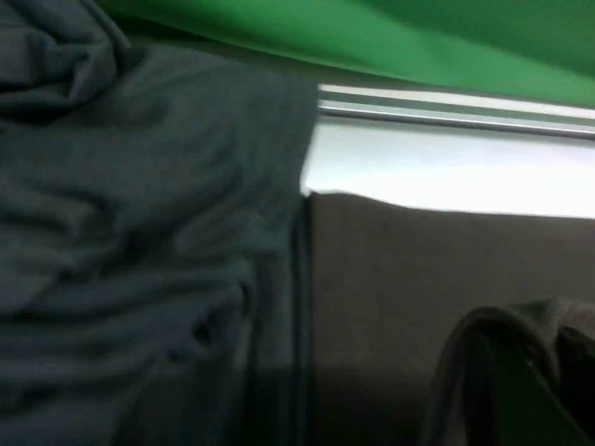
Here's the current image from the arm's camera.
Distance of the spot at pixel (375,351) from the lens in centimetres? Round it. 22 cm
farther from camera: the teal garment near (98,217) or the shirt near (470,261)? The shirt
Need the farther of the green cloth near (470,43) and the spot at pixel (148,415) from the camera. The green cloth near (470,43)
